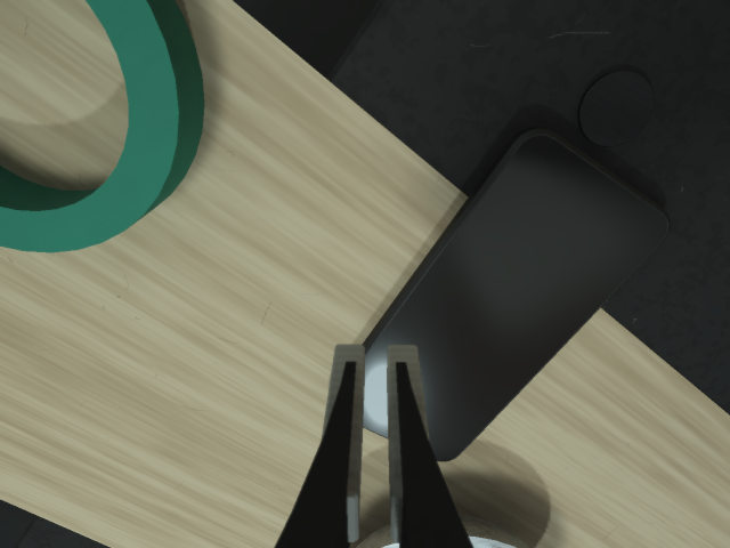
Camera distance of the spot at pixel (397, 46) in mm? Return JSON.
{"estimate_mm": 151}
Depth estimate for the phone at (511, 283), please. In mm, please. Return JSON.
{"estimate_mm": 178}
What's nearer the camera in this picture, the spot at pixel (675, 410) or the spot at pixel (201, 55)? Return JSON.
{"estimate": "spot at pixel (201, 55)"}
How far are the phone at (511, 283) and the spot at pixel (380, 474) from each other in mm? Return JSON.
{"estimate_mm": 122}
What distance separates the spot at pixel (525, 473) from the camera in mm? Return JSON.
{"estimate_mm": 233}
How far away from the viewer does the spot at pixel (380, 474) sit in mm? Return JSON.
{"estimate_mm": 234}
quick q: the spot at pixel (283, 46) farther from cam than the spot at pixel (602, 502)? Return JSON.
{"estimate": false}
